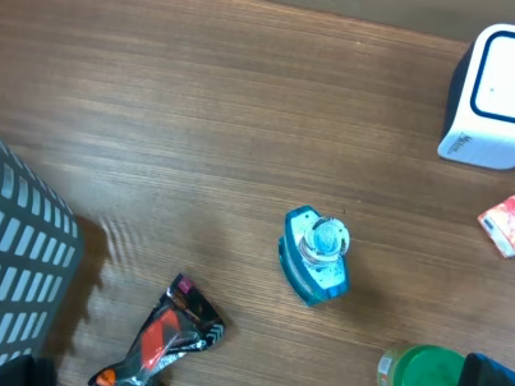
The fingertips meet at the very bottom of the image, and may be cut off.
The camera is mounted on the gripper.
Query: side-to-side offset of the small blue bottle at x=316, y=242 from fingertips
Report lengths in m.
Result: right 0.043 m
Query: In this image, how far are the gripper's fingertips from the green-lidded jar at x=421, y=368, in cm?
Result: approximately 29.8 cm
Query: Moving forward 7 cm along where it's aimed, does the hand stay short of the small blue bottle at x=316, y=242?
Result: yep
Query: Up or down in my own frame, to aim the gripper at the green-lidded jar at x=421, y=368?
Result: down
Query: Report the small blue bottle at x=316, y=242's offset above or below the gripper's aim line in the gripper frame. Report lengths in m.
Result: down 0.057 m
